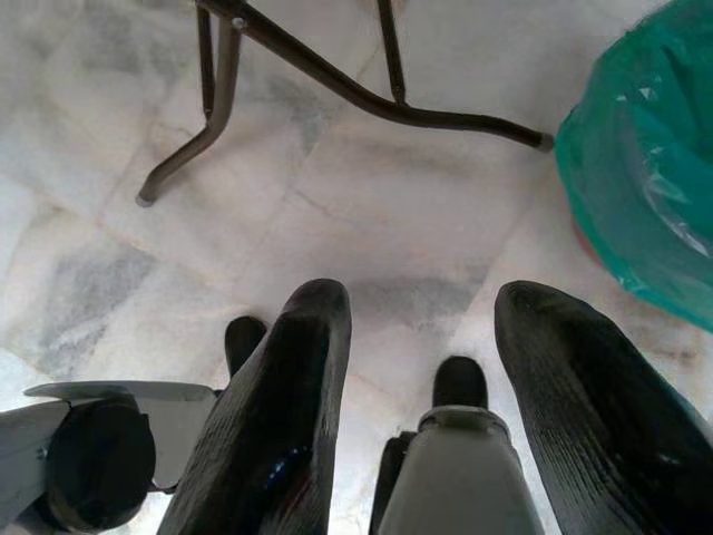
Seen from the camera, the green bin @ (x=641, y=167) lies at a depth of 37 cm.
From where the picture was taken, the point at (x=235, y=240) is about 71 cm away.
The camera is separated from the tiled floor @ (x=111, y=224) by 75 cm.
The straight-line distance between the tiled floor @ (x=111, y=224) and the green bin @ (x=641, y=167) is 75 cm.
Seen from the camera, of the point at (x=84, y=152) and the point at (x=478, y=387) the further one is the point at (x=84, y=152).
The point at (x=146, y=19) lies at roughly 81 cm from the camera.
